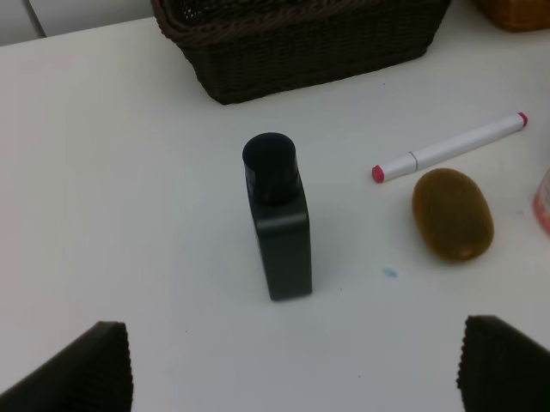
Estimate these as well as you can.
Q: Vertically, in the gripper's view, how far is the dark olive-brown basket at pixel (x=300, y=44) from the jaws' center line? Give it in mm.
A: up: 27 millimetres
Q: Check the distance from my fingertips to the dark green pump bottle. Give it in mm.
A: 198 millimetres
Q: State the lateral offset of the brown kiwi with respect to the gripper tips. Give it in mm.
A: right: 129 millimetres
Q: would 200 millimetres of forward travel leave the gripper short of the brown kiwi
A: yep
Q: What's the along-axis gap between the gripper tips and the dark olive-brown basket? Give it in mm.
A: 401 millimetres
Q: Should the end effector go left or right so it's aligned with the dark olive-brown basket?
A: right
